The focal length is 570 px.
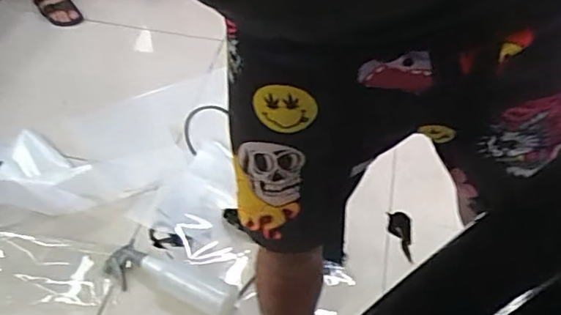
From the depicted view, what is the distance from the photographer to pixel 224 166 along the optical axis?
1475 mm

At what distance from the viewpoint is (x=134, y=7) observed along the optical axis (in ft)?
6.520

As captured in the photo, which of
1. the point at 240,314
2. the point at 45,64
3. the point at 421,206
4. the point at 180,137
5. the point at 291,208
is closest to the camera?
the point at 291,208

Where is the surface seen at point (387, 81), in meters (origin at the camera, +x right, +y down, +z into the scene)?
(0.097, -0.069, 0.513)

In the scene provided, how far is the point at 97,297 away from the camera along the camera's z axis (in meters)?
1.236

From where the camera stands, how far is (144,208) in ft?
4.517

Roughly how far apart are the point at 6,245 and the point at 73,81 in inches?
25.44

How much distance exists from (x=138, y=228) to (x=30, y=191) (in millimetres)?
305

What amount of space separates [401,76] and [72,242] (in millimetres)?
1026

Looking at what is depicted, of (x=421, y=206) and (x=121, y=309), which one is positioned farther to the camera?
(x=421, y=206)

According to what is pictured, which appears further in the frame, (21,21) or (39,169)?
(21,21)

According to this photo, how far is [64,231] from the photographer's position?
52.22 inches

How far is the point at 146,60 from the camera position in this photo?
1.844 metres

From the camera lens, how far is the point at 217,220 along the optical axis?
1.376 m

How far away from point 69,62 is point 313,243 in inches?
52.48

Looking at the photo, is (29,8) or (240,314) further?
(29,8)

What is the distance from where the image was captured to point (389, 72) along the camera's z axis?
20.05 inches

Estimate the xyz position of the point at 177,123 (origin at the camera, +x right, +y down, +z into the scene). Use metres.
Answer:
(-0.292, -0.096, 1.601)

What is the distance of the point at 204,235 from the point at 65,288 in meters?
0.329

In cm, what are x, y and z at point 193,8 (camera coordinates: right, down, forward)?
(-30.0, -51.5, 195.1)

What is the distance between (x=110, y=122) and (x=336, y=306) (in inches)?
32.65

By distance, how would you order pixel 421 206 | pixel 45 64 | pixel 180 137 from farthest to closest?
pixel 45 64, pixel 180 137, pixel 421 206

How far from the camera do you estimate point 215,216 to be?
1.382 m
